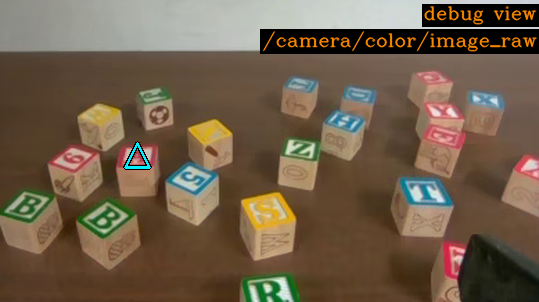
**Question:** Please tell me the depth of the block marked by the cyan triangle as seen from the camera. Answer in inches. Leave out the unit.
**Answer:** 14.3

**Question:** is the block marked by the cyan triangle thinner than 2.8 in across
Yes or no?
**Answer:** yes

